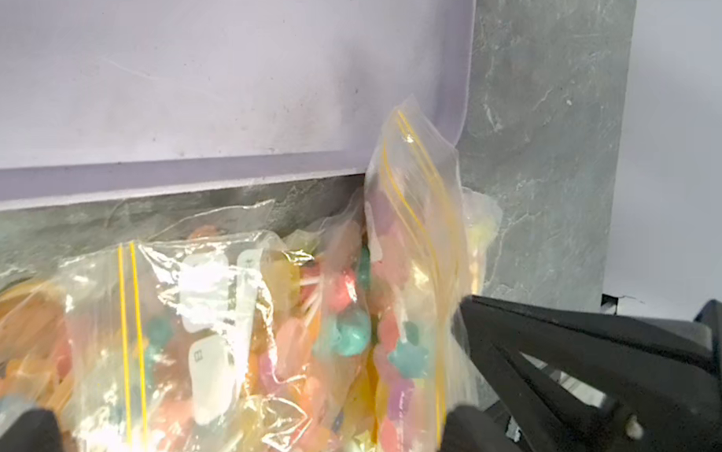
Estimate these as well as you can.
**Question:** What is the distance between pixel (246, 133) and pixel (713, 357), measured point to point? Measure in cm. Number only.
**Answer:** 16.9

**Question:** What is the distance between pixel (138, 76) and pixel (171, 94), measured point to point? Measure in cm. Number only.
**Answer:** 1.5

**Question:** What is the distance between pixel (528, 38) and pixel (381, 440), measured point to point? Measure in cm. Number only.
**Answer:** 30.9

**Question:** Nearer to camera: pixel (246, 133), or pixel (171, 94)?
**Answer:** pixel (171, 94)

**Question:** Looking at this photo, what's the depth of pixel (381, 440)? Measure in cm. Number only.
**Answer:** 27.9

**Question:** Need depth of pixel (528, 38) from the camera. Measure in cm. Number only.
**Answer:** 44.1

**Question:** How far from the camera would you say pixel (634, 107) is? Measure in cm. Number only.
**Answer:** 69.4

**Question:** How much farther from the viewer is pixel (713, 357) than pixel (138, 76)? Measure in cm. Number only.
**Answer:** 2.7

